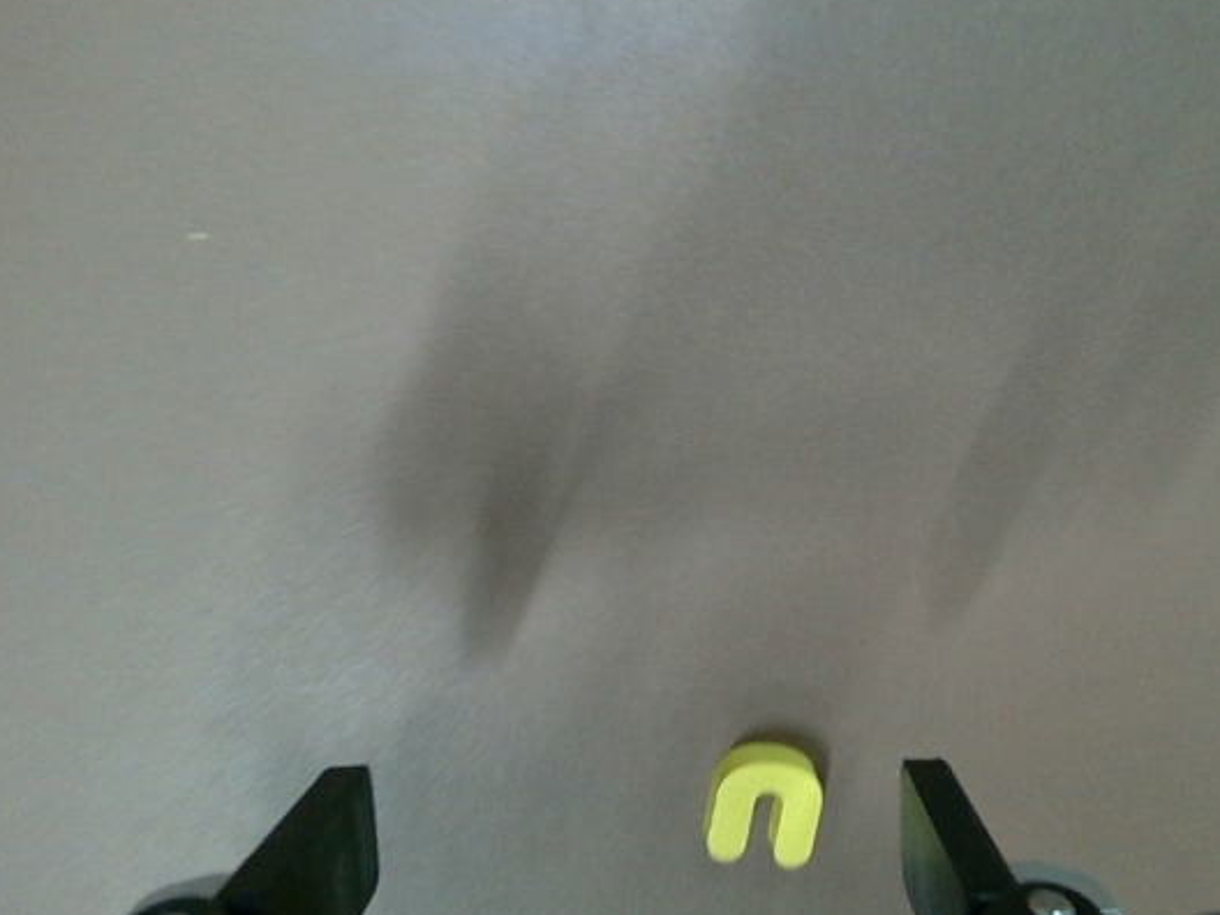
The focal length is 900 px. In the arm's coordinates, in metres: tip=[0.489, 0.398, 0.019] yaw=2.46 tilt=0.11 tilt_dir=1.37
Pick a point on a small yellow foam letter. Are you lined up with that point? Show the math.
Small yellow foam letter: pixel (756, 770)
Going straight down, the gripper lands at: (640, 712)
Offset right in the picture ≈ 0.024 m
Offset up in the picture ≈ -0.010 m
Picture right, in the arm's axes = (cos(yaw), sin(yaw)) = (cos(2.46), sin(2.46)) = (-0.777, 0.630)
Picture up, in the arm's axes = (-sin(yaw), cos(yaw)) = (-0.630, -0.777)
Move = offset right * picture right + offset up * picture up = 0.024 * (-0.777, 0.630) + (-0.010) * (-0.630, -0.777) = (-0.012, 0.023) m
Target = tip + move = (0.489, 0.398) + (-0.012, 0.023) = (0.477, 0.421) m
Length of the move = sqrt((-0.012)^2 + 0.023^2) = 0.026 m
Lined up (within 0.02 m)? 0.026 >= 0.02, so no
